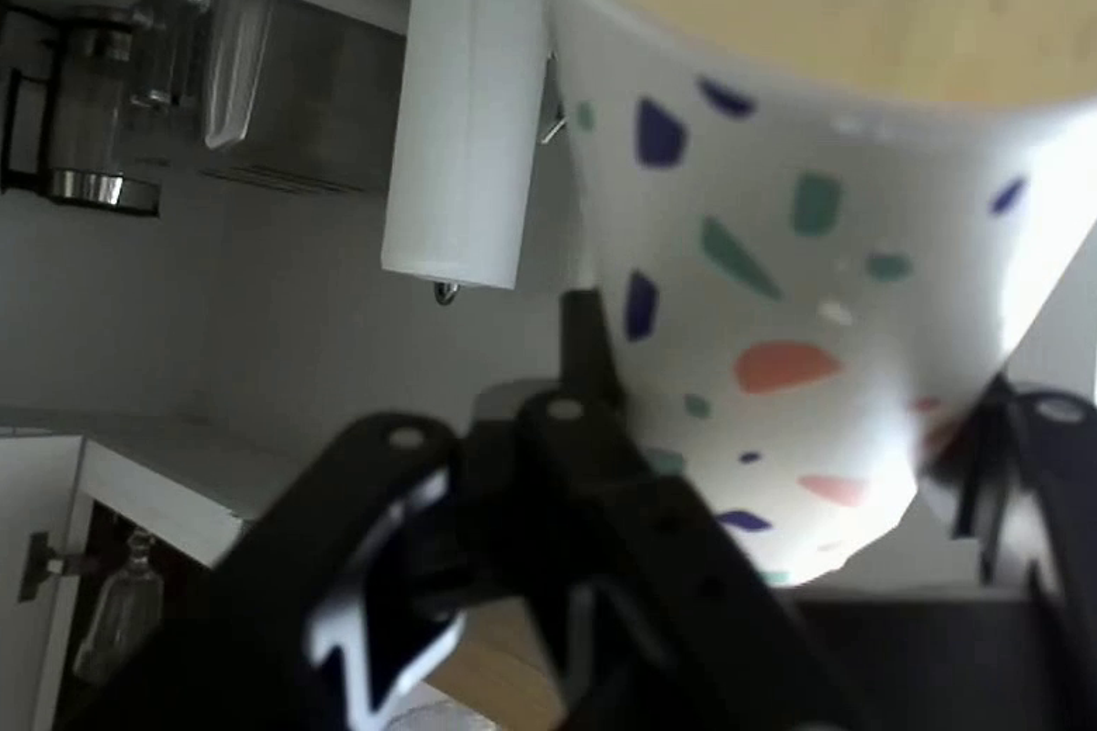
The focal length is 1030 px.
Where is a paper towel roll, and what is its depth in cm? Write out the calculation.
Position in the image: (474, 58)
Endpoints: (402, 99), (537, 114)
Apparent size = sqrt((537 - 402)**2 + (114 - 99)**2) = 136 px
Physical size ~ 11.4 cm
Depth = focal length * physical size / apparent size = 1030 * 11.4 / 136 = 86.3 cm
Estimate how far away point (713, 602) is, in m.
0.08
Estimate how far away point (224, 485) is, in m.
0.93
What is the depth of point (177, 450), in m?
1.11
